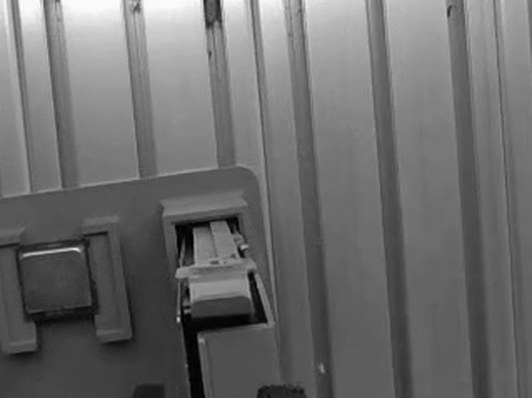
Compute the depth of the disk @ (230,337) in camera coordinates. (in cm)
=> 17.9cm
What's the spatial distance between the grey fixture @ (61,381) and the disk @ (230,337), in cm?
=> 18.6cm
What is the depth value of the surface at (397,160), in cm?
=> 34.4cm
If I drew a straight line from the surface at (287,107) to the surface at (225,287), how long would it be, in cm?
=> 17.4cm
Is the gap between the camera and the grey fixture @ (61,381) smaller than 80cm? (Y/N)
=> Y
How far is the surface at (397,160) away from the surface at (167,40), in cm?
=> 13.0cm
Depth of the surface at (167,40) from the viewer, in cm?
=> 32.5cm
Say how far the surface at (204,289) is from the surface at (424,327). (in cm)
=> 20.7cm
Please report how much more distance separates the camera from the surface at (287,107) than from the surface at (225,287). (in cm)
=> 15.8cm
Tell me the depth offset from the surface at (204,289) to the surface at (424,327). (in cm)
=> 17.8cm
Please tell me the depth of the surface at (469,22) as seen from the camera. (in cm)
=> 34.1cm
